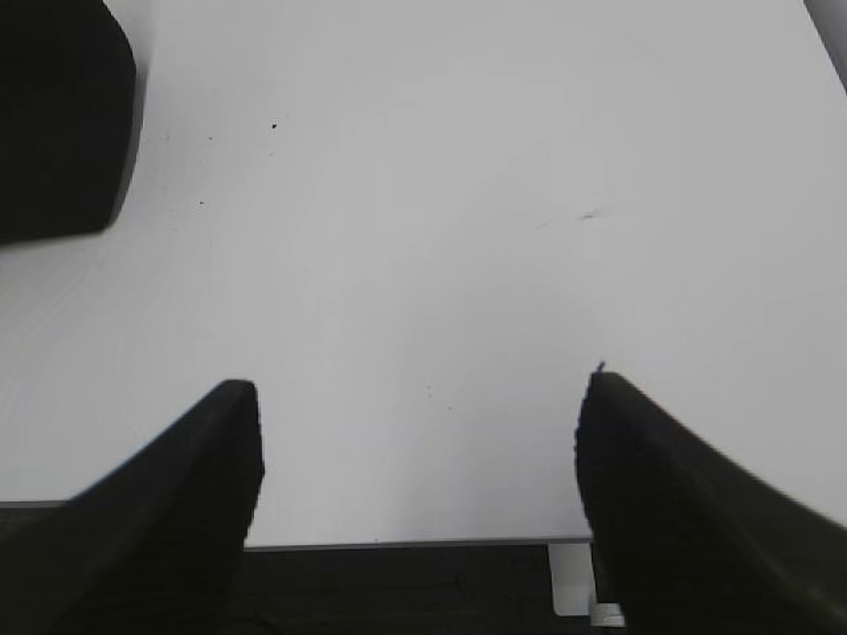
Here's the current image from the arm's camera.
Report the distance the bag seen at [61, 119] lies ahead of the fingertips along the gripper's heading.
around 0.293 m
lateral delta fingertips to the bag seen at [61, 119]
0.202 m to the left
